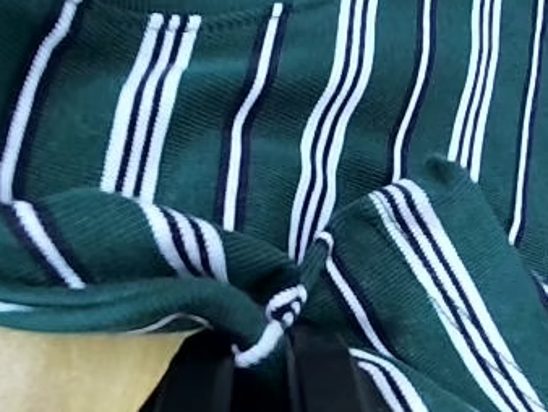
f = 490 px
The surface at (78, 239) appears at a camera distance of 8.9 centimeters.
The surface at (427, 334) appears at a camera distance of 10.8 centimeters.
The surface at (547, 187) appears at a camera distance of 15.8 centimeters.
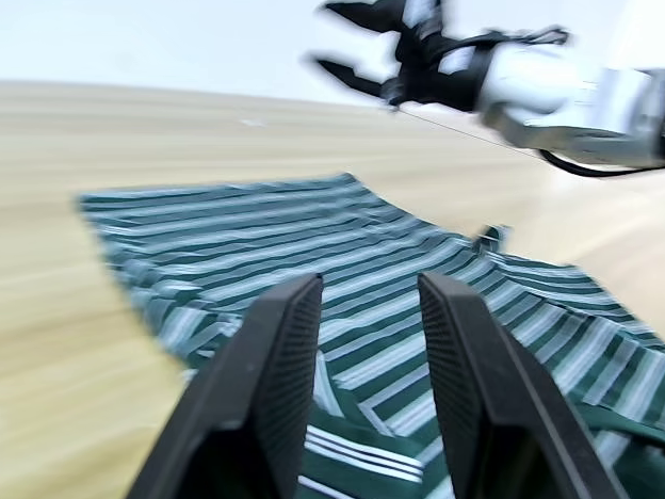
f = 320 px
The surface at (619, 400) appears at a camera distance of 19.3 centimeters.
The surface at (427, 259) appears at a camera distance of 30.1 centimeters.
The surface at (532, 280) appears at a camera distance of 28.9 centimeters.
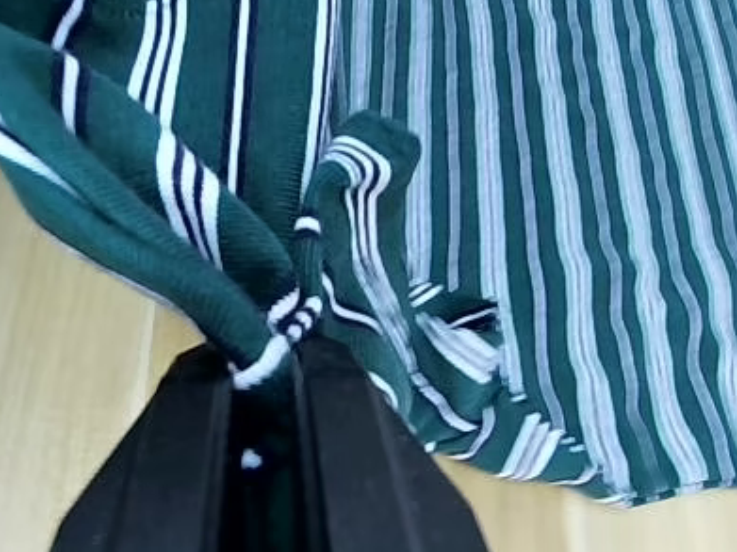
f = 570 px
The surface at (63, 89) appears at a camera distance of 8.7 centimeters.
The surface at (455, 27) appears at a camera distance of 26.2 centimeters.
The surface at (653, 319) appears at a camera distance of 24.9 centimeters.
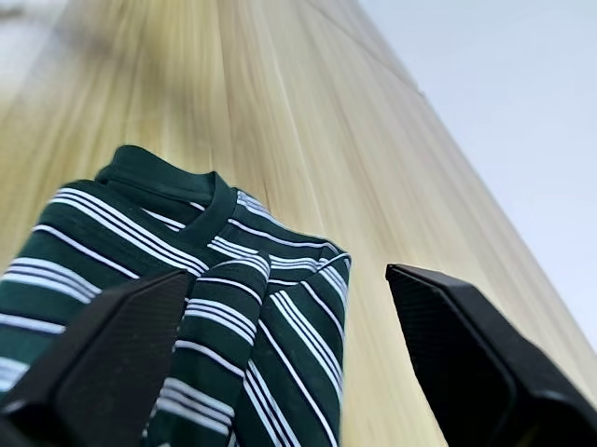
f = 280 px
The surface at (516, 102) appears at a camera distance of 57.4 centimeters.
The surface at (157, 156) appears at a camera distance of 18.8 centimeters.
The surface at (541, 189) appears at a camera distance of 56.1 centimeters.
